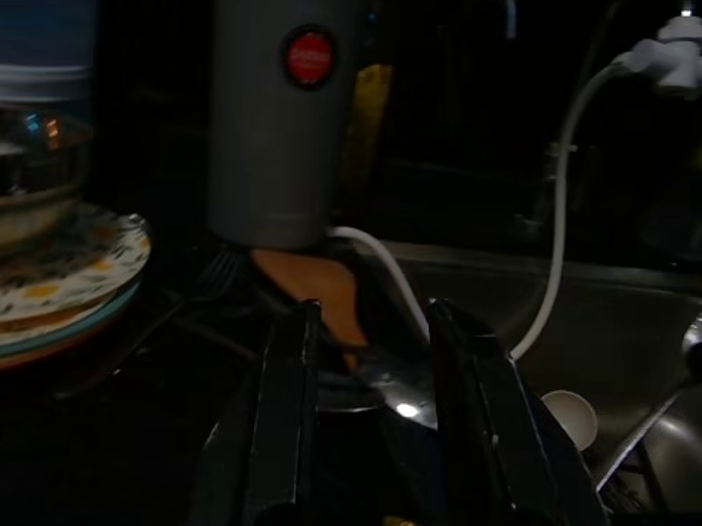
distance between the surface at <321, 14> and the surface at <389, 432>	31.0 cm
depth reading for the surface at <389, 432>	29.1 cm
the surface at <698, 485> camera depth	69.5 cm
